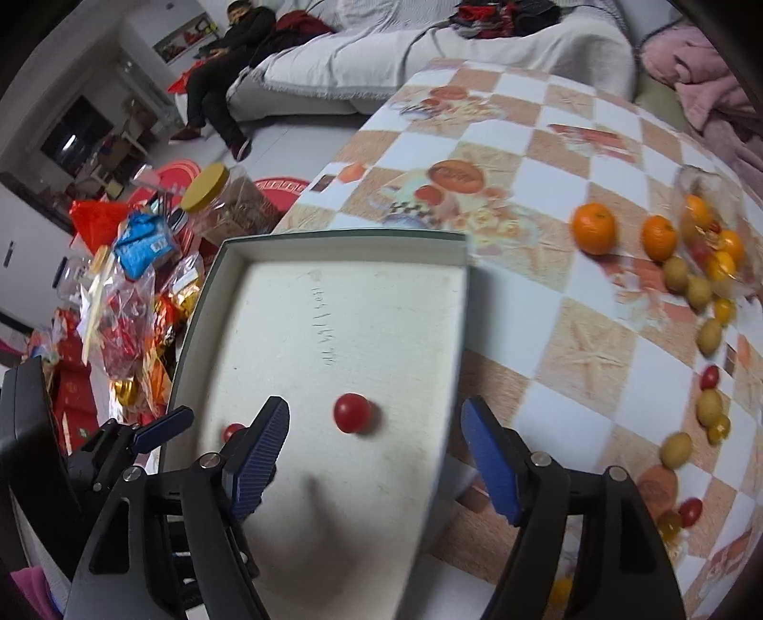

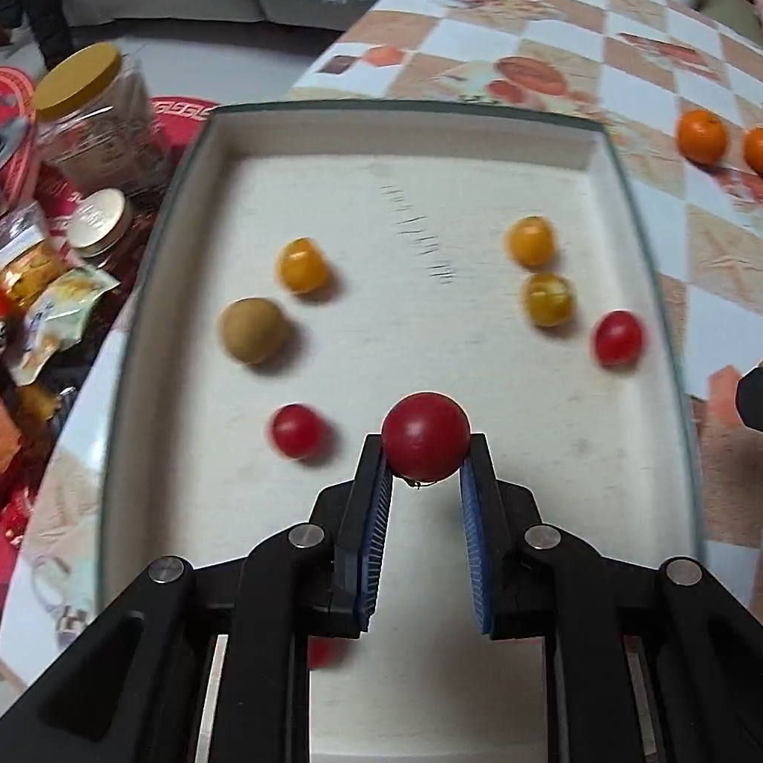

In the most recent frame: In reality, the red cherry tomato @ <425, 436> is 0.8 in wide.
